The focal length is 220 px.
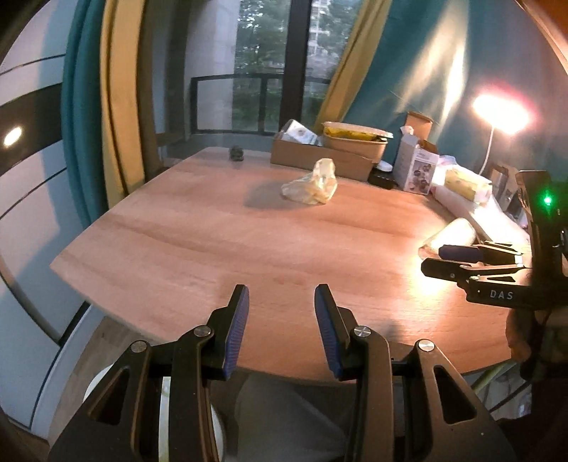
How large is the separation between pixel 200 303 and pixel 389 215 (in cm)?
36.3

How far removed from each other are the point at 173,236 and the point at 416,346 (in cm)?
29.9

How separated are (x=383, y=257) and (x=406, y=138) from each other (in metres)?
0.41

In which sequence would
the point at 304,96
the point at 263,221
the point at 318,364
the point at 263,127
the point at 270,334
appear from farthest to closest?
the point at 263,127, the point at 304,96, the point at 263,221, the point at 270,334, the point at 318,364

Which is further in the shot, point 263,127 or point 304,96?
point 263,127

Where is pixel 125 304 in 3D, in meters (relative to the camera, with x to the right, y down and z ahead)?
(-0.167, 0.077, 0.182)

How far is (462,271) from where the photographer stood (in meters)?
0.13

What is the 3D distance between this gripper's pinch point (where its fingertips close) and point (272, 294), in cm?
9.9

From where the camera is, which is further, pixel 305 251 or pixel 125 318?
pixel 305 251

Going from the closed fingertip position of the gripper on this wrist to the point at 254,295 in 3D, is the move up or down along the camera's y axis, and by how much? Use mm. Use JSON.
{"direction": "down", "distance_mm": 32}

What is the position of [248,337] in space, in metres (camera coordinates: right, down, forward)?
(-0.030, 0.095, 0.181)

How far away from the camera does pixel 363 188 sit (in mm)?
490

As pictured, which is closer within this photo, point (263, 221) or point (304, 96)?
point (263, 221)

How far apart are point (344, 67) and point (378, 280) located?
0.51m

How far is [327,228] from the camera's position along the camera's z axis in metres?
0.33

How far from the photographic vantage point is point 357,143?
1.534 ft

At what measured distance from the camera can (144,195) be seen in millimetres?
365

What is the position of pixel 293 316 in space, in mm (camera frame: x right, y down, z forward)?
(12, 83, 203)

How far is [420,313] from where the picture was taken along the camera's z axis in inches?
8.17

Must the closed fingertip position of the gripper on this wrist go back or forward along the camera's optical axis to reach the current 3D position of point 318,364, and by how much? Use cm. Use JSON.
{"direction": "forward", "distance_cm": 3.3}

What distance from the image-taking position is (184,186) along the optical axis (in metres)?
0.41

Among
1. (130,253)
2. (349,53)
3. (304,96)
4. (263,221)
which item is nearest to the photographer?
(130,253)

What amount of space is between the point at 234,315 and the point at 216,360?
1.01 inches

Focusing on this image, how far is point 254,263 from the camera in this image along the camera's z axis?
257 millimetres

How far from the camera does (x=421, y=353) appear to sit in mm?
59

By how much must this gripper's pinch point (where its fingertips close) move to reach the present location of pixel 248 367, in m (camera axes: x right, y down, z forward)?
(-0.028, 0.079, 0.026)
